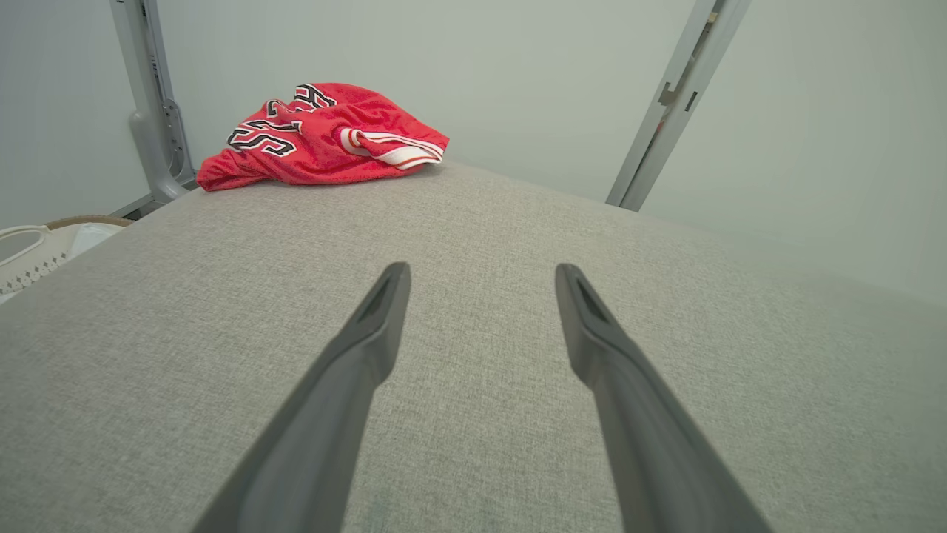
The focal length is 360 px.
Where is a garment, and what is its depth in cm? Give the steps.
Pixel: (334, 138)
Endpoints: (228, 138), (431, 128)
Size in the image = √((431 − 228)² + (138 − 128)²) = 203 px
Physical size ≈ 21.0 cm
Distance = focal length × physical size / size in the image = 360 × 21.0 / 203 = 37.2 cm
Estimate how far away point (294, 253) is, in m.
0.262
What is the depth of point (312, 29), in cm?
66.1
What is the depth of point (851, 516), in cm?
18.6
